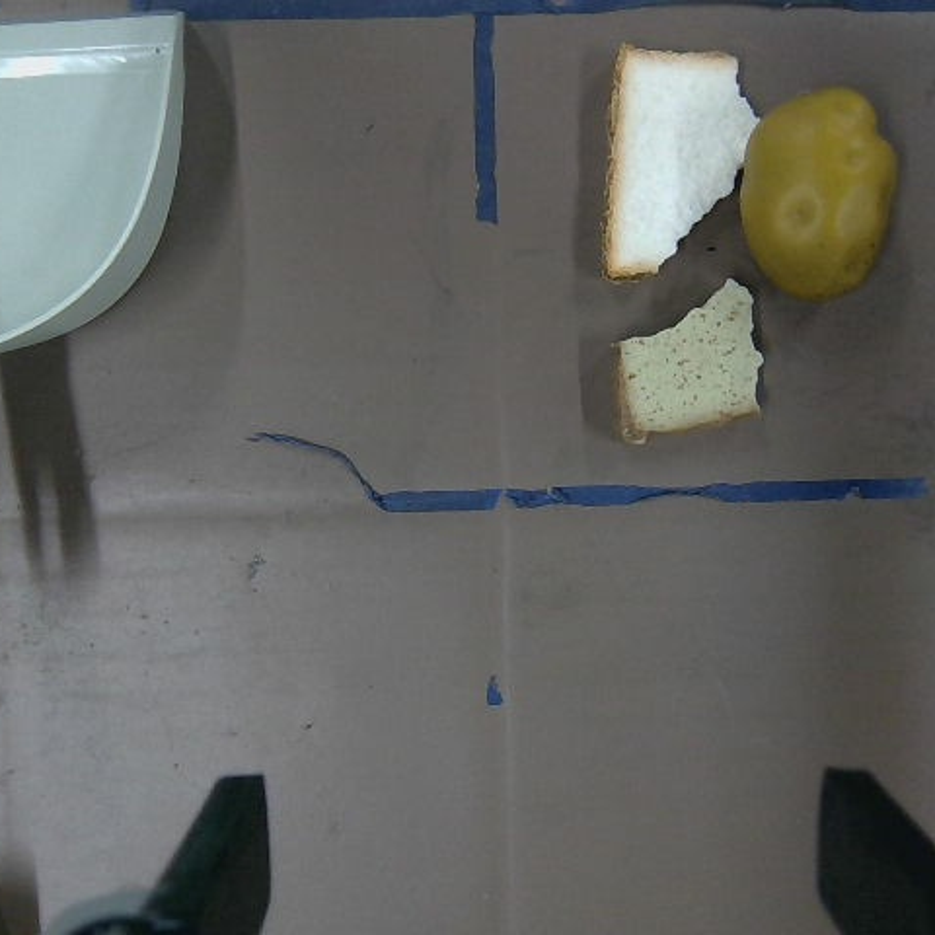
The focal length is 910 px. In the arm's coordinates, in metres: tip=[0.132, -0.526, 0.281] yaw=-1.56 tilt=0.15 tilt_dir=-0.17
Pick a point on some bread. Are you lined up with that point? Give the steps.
Bread: at (684, 121)
Where the gripper would land: (485, 605)
Offset right in the image ≈ 0.097 m
Offset up in the image ≈ 0.226 m
Image right, in the arm's axes = (cos(yaw), sin(yaw)) = (cos(-1.56), sin(-1.56)) = (0.011, -1.000)
Image up, in the arm's axes = (-sin(yaw), cos(yaw)) = (1.000, 0.011)
Move = offset right × image right + offset up × image up = 0.097 × (0.011, -1.000) + 0.226 × (1.000, 0.011) = (0.227, -0.095) m
Goal = tip + move = (0.132, -0.526) + (0.227, -0.095) = (0.359, -0.621) m
Distance to move = √(0.227² + (-0.095)²) = 0.246 m
Lined up (within 0.02 m)? 0.246 ≥ 0.02, so no
